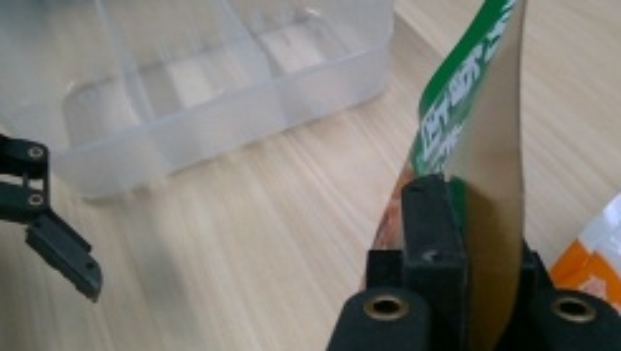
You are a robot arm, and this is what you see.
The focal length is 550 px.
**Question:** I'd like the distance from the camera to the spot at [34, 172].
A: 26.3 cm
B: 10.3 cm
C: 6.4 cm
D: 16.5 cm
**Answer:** A

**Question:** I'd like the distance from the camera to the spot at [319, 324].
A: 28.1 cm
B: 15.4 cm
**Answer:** A

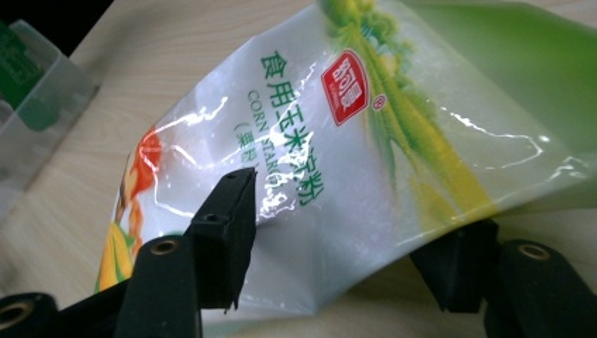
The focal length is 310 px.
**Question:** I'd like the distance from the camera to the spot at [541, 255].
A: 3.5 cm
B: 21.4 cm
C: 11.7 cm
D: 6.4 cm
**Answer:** D

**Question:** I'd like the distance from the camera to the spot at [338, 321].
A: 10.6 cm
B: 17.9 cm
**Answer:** A

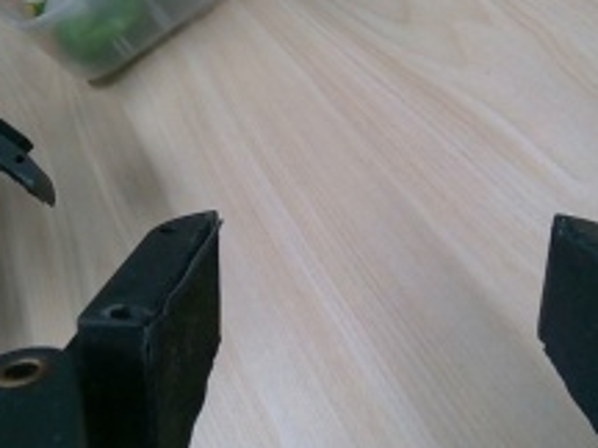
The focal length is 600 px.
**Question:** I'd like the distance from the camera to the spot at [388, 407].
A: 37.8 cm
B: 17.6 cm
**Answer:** B

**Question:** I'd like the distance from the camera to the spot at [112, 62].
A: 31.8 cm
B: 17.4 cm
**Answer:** A

